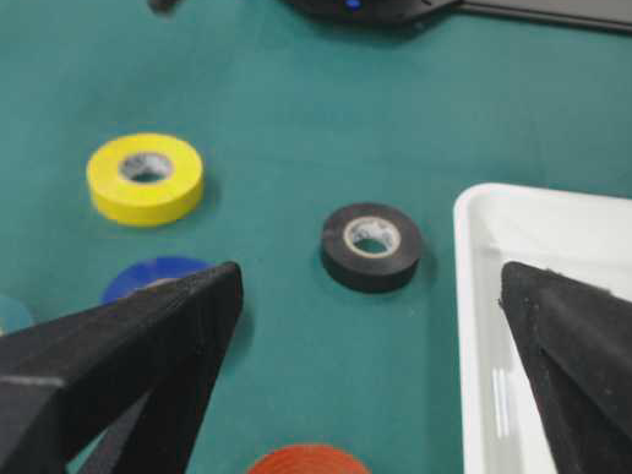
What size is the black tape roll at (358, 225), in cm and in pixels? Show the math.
True size ~ 6.2 cm
Edges: (322, 248), (421, 248)
Size in the image = 421 - 322 = 99 px
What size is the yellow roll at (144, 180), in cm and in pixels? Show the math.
True size ~ 7.1 cm
Edges: (88, 180), (202, 180)
Size in the image = 202 - 88 = 114 px
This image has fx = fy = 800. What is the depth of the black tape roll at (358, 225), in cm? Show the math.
Depth = focal length * true size / size in the image = 800 * 6.2 / 99 = 50.1 cm
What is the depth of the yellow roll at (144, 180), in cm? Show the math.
Depth = focal length * true size / size in the image = 800 * 7.1 / 114 = 49.8 cm
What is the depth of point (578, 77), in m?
0.71
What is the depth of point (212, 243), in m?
0.51
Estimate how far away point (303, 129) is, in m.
0.60
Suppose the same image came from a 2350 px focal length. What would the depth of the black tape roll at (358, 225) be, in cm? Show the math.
Depth = focal length * true size / size in the image = 2350 * 6.2 / 99 = 147.2 cm
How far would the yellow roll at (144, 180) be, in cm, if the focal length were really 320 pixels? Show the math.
Depth = focal length * true size / size in the image = 320 * 7.1 / 114 = 19.9 cm
